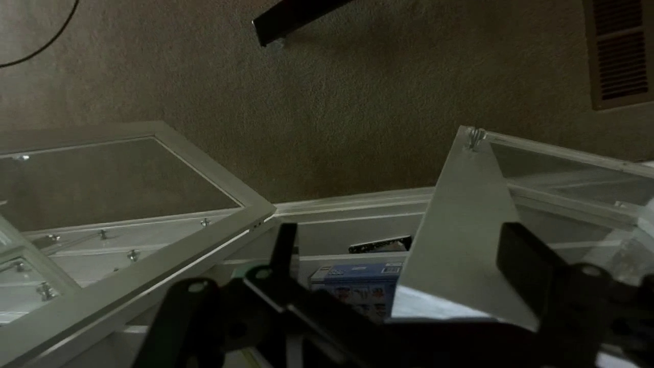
camera range to the blue box at 357,285:
0.729 metres
distant one of the point at 121,174, the point at 168,43:
the point at 121,174
depth at the point at 280,68:
1.188 metres
